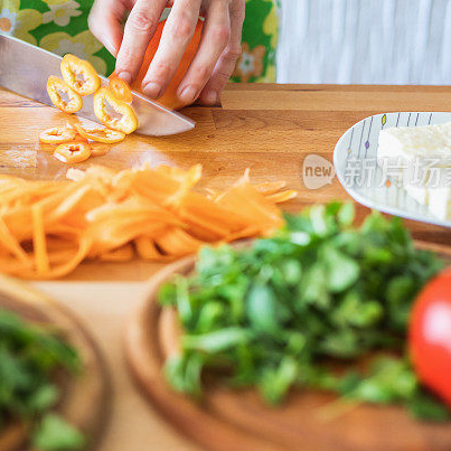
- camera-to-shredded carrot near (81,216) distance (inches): 32.1
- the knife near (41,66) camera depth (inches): 40.8
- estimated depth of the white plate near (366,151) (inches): 35.8
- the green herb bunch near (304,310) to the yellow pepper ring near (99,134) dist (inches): 14.7
